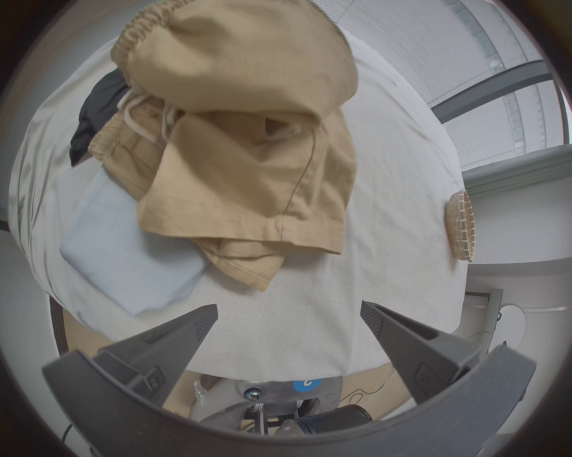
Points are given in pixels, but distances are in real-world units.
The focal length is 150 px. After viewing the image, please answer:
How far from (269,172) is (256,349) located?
7.68 inches

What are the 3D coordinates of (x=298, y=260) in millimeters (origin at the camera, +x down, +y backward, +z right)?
(39, -182, 17)

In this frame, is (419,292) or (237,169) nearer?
(237,169)

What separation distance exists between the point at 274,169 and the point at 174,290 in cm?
12.9

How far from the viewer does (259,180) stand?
0.109m

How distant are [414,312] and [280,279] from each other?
364 mm

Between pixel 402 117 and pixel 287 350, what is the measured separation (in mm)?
659

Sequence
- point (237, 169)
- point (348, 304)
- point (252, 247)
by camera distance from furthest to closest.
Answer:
point (348, 304) > point (252, 247) > point (237, 169)

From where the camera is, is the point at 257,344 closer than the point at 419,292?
Yes

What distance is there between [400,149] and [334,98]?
370 mm

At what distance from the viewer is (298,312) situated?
0.176 metres

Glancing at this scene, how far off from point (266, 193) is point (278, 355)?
197 millimetres

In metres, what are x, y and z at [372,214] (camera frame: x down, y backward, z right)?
(-0.024, -0.241, 0.150)

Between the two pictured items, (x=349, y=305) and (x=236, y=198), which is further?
(x=349, y=305)

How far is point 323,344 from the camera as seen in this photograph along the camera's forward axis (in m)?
0.186

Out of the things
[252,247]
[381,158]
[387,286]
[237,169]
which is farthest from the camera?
[381,158]

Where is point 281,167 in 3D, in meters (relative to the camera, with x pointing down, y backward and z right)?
(-0.044, -0.107, -0.002)

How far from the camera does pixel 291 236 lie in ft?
0.458

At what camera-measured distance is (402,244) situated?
0.267m

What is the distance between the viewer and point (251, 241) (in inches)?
5.09

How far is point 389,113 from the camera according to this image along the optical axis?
320 millimetres

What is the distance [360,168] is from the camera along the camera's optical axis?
24.3cm

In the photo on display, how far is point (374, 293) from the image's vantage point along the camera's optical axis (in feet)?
0.741
